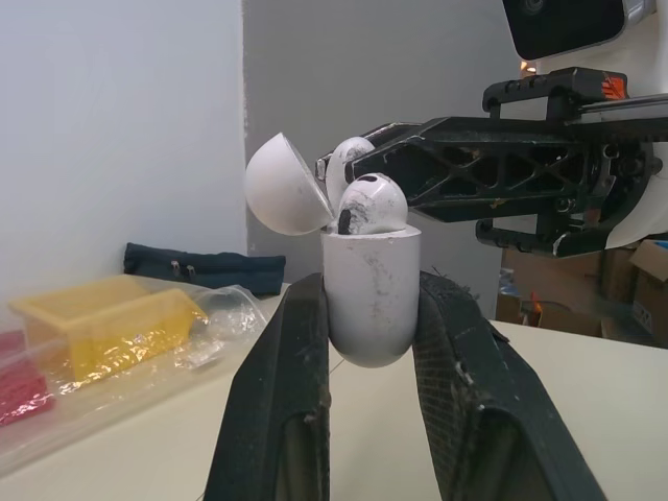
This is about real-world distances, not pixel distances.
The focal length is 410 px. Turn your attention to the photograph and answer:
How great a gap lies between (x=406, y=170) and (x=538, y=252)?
2.45 inches

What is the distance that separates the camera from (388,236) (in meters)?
0.077

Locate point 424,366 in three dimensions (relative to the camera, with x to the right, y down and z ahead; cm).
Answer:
(1.7, 2.3, 7.9)

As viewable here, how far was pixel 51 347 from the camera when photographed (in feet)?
1.226

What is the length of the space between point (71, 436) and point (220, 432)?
0.352 metres

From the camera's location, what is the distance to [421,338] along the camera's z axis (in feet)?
0.269

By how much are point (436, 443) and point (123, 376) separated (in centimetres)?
41.0

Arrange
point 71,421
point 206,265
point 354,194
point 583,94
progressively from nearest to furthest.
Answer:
point 354,194 → point 583,94 → point 71,421 → point 206,265

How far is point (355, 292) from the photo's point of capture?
0.079 m

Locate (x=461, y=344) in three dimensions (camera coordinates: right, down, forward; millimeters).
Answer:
(20, 15, 66)

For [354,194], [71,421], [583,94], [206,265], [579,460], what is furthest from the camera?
[206,265]

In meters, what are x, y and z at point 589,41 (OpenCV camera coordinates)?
(0.076, -0.063, 0.121)

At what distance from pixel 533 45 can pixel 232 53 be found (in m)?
0.859

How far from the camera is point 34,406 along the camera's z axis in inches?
13.62

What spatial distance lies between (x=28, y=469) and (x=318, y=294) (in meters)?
0.336

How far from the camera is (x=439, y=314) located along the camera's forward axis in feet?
0.241

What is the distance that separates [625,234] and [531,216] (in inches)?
1.20

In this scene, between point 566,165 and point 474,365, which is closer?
point 474,365

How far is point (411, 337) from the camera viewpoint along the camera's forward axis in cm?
8.4

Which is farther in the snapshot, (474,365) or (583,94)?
(583,94)

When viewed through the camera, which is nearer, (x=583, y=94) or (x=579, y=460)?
(x=579, y=460)

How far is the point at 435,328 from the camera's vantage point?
0.242 ft

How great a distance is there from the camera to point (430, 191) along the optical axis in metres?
0.105
